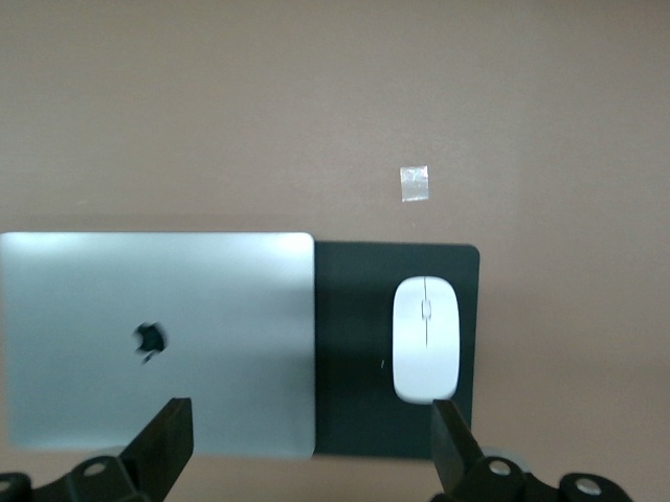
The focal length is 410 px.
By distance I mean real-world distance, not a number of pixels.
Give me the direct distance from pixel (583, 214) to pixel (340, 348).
248 millimetres
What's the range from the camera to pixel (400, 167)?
363 millimetres
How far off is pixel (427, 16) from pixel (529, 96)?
113 millimetres
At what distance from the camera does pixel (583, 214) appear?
356 millimetres
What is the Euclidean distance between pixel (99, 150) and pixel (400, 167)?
283 millimetres
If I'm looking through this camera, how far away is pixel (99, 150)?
381 millimetres
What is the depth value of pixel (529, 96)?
351 millimetres
